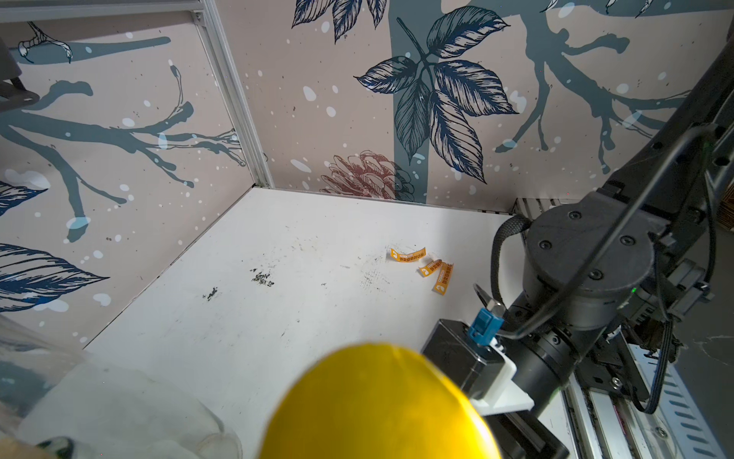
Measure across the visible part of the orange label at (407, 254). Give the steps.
True size ≈ 6.8 cm
Edges: (391, 255), (425, 254)
Size in pixels = √((425 − 391)² + (255 − 254)²) = 34 px
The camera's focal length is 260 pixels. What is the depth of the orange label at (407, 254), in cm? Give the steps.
Depth = focal length × true size ÷ size in pixels = 260 × 6.8 ÷ 34 = 52.0 cm
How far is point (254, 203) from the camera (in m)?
0.701
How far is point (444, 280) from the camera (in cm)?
46.7
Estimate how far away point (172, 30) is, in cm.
52.9
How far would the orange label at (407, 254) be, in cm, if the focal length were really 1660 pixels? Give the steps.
Depth = focal length × true size ÷ size in pixels = 1660 × 6.8 ÷ 34 = 332.0 cm
